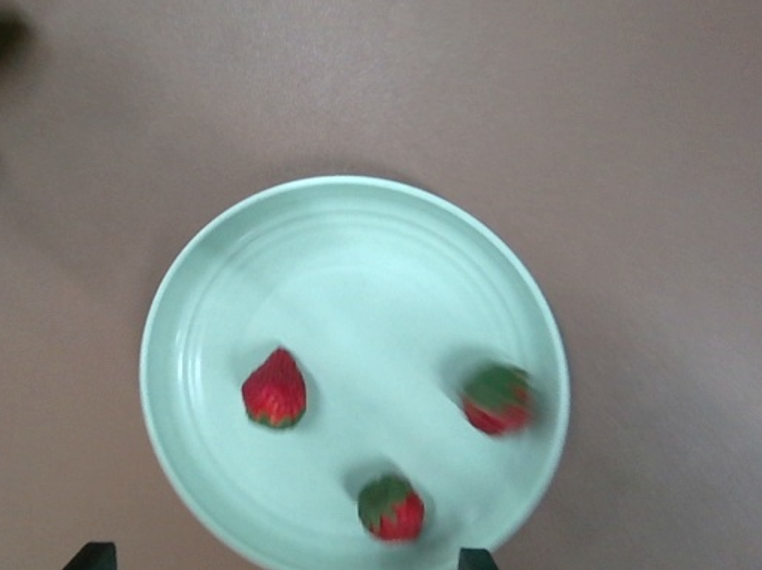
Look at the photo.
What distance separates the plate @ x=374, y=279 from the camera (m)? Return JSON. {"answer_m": 0.271}
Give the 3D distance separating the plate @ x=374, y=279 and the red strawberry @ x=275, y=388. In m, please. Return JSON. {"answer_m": 0.069}
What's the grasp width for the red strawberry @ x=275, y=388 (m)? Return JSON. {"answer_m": 0.032}
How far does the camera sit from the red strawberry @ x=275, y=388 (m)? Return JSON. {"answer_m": 0.272}
